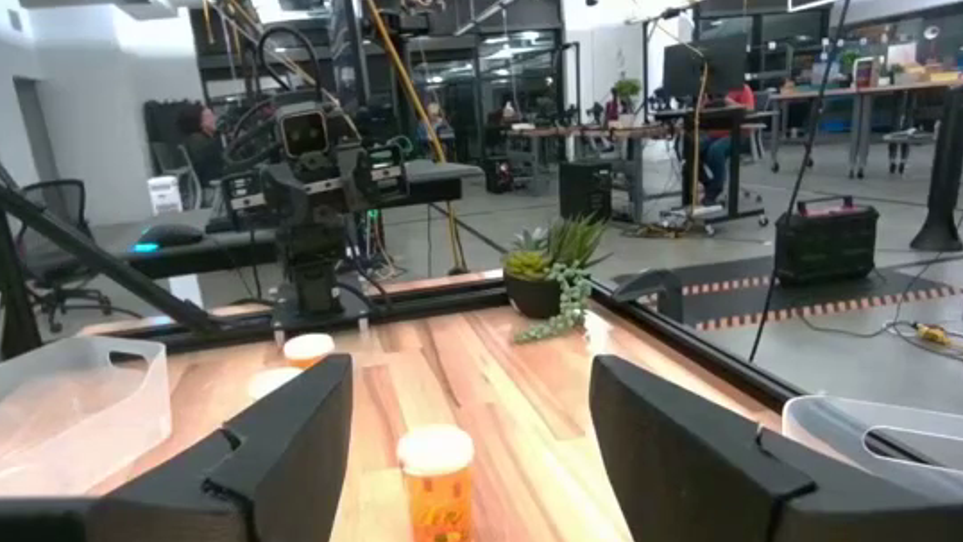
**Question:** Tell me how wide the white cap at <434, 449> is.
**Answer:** Looks like 4.6 centimeters.

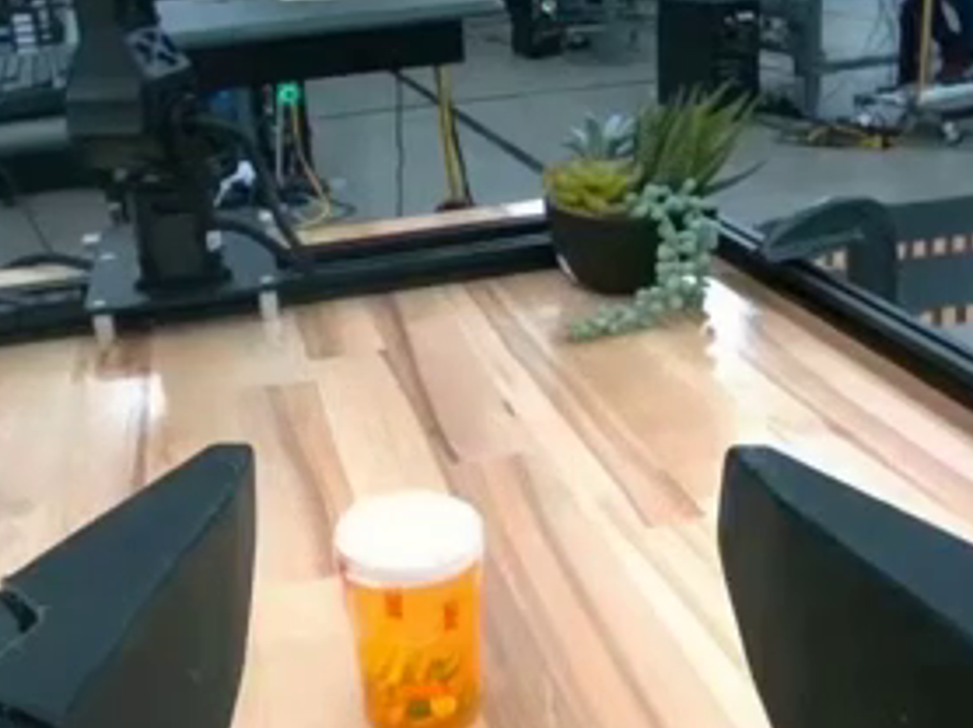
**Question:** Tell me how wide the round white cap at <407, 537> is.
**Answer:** Looks like 4.6 centimeters.

